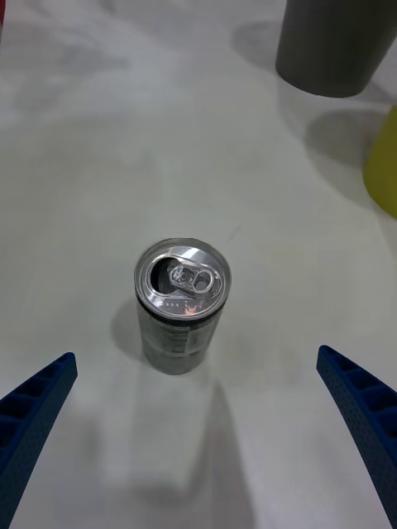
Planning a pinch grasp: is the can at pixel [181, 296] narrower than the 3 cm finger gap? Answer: No.
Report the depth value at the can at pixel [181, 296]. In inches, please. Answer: 6.7 in.
